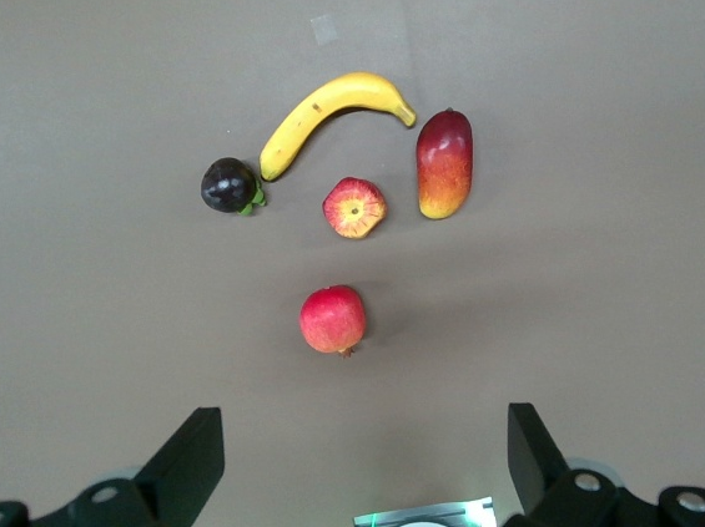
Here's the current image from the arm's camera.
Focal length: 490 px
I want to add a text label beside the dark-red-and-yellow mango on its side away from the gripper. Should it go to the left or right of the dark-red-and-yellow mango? Right.
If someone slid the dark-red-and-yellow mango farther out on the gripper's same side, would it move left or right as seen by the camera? Right.
